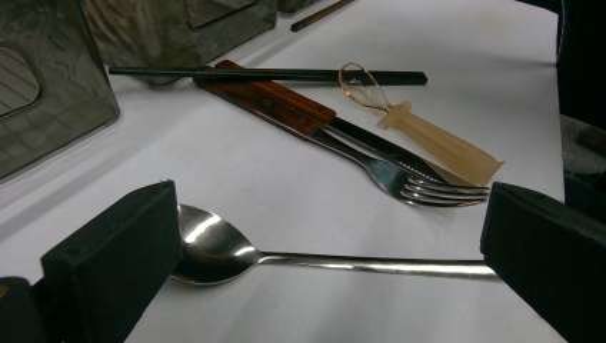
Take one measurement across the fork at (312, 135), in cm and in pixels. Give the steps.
True span ≈ 19.2 cm
Opposite edges: (196, 83), (466, 205)
Span in pixels = √((466 − 196)² + (205 − 83)²) = 296 px
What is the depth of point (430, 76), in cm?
28.0
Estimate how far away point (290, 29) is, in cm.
30.7
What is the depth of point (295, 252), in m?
0.150
